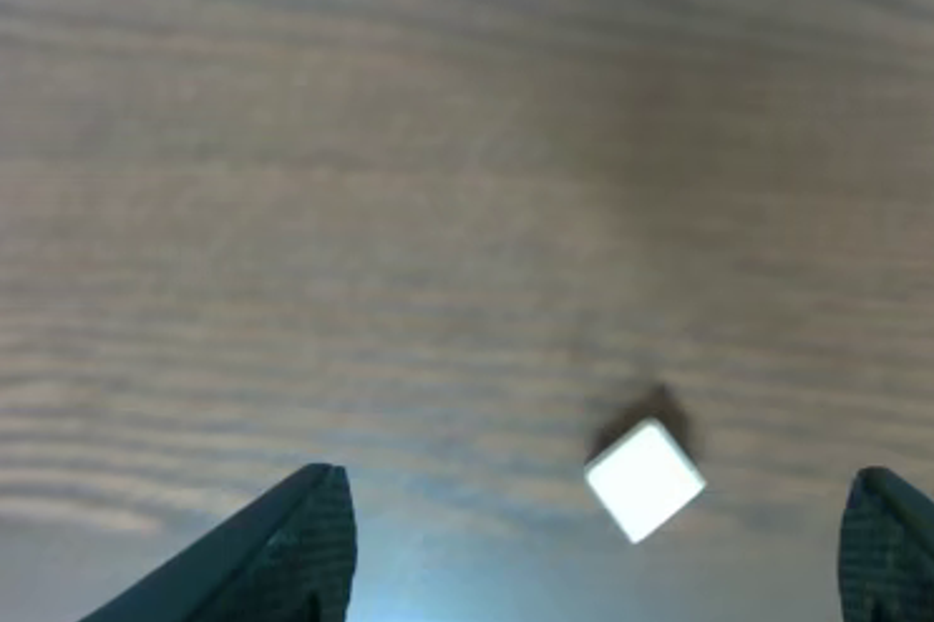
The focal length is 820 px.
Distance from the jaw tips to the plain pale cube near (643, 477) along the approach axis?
about 15.0 cm
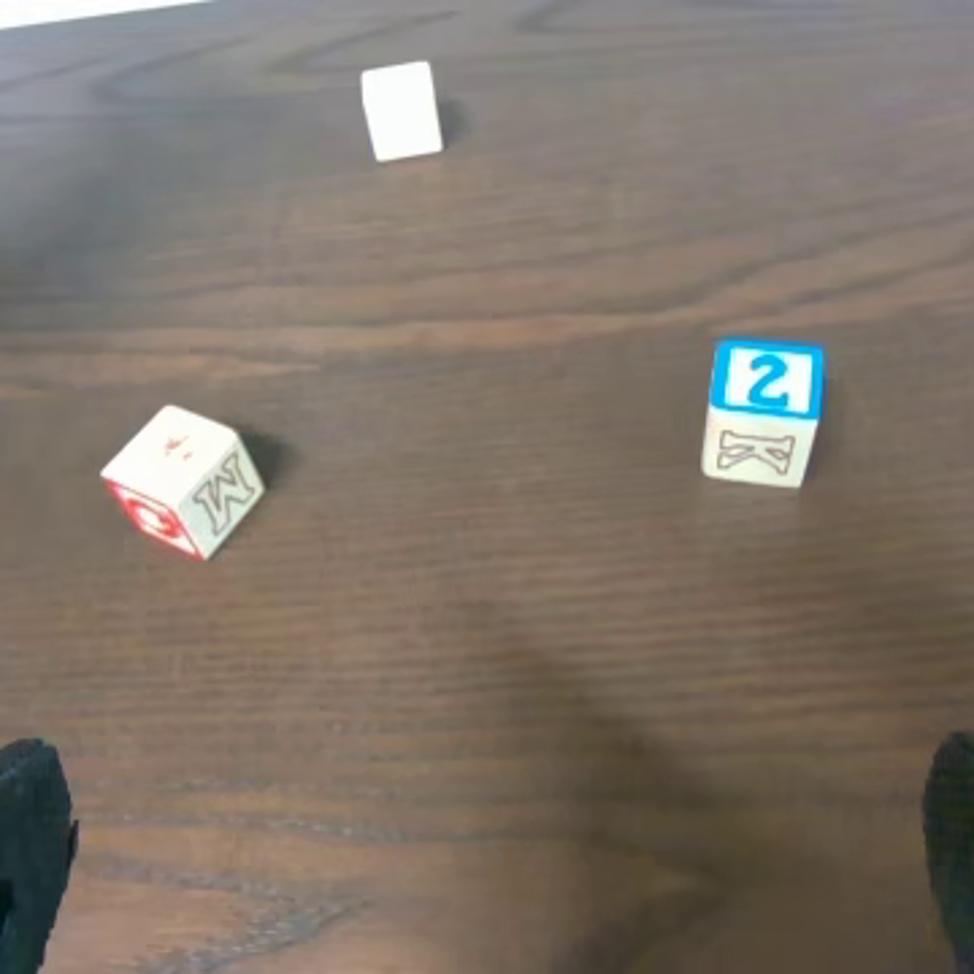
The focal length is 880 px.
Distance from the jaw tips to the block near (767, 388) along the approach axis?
about 16.3 cm
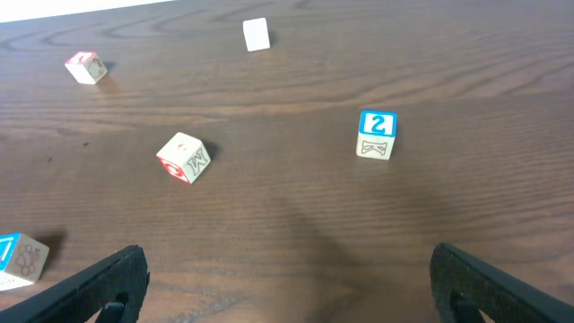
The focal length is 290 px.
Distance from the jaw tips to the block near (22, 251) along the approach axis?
about 9.6 cm
